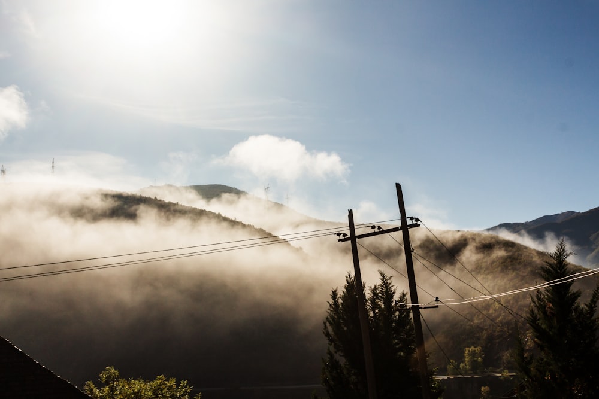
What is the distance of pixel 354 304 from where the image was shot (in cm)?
2994

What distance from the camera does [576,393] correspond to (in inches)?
862

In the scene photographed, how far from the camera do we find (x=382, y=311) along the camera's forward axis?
32094 millimetres

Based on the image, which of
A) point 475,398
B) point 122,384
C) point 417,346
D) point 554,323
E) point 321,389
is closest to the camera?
point 417,346

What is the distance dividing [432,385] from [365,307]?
685 inches

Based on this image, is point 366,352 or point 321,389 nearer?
point 366,352

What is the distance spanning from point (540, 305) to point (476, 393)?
1984 inches

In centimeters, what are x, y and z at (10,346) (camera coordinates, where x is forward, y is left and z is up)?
(1572, 1030, -523)

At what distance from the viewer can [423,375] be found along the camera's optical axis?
16.3 m

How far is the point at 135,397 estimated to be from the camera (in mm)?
32875

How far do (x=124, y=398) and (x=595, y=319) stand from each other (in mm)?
30532

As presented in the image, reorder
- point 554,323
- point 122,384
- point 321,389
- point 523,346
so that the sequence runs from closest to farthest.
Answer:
1. point 554,323
2. point 523,346
3. point 122,384
4. point 321,389

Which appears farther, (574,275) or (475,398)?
(475,398)

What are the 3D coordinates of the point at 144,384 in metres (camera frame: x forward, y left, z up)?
(34.44, 12.13, -14.45)

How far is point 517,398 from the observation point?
25.0 meters

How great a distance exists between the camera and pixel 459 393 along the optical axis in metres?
66.2

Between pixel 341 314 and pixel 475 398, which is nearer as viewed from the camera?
pixel 341 314

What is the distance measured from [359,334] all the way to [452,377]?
1796 inches

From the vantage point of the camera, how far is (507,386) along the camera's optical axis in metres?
66.1

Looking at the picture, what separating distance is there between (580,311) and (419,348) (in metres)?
11.4

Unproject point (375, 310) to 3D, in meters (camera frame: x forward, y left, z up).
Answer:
(32.22, -5.53, -8.09)

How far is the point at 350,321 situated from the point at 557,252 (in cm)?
1329

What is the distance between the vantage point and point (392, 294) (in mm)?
33562
